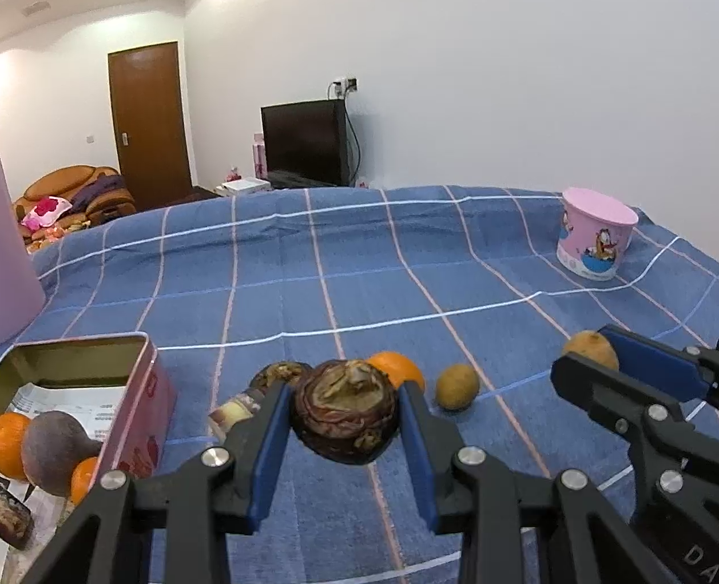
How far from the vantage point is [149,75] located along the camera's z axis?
2.935m

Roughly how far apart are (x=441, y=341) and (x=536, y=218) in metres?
0.270

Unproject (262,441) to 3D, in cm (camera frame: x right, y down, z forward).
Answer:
(-2.5, 3.9, 8.2)

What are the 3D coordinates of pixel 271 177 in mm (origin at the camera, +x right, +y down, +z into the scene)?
(-536, -712, 2041)

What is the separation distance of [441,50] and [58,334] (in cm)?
139.8

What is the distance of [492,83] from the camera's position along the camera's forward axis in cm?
97.9

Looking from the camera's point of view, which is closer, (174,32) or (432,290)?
(432,290)

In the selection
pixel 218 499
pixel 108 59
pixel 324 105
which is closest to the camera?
pixel 218 499

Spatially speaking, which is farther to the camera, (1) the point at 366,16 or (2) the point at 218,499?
(1) the point at 366,16

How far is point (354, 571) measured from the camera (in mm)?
115

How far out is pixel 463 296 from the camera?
31.0 centimetres

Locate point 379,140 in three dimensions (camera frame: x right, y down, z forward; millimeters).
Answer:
(97, -697, 1503)

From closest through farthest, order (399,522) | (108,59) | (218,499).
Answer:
(218,499), (399,522), (108,59)

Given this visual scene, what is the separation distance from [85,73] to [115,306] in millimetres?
4235

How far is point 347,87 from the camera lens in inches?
59.32

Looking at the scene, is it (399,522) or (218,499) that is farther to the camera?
(399,522)

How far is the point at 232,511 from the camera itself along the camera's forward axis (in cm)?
6.2

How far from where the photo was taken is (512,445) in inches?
6.70

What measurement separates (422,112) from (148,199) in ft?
11.893

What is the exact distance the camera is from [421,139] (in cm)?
132.6

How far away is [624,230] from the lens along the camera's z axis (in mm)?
304

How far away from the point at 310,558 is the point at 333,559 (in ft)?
0.033

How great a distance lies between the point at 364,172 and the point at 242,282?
1446 mm
